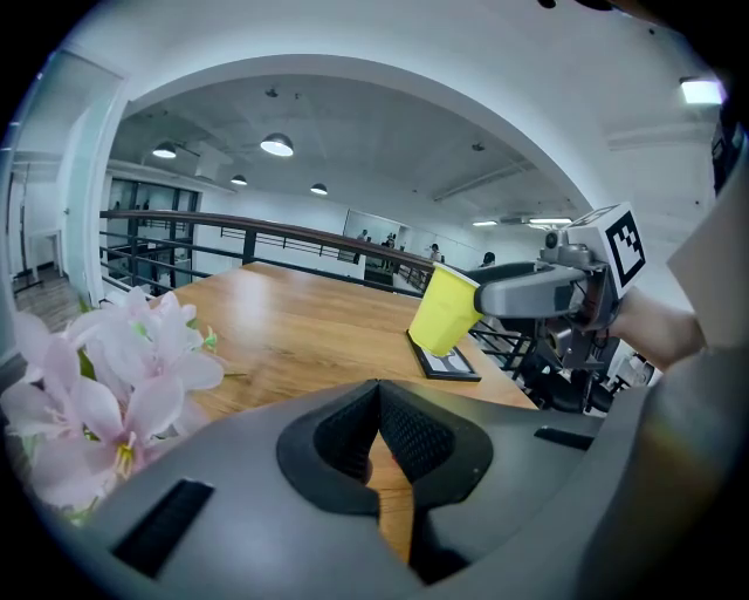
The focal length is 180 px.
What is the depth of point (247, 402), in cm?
19.5
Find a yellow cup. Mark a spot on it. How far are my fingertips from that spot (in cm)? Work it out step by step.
Where the fingertips would meet: pixel (387, 379), depth ≈ 11.0 cm
Yellow cup: pixel (445, 308), depth ≈ 14.7 cm
Forward = object depth - fingertip depth = 14.7 - 11.0 = 3.7 cm
Right of the fingertips ≈ 5.3 cm
Down from the fingertips ≈ -4.4 cm
Straight-line distance = √(forward² + right² + down²) = √(3.7² + 5.3² + (-4.4)²) = 7.8 cm
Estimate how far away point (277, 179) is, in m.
4.52
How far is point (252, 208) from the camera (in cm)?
484.8
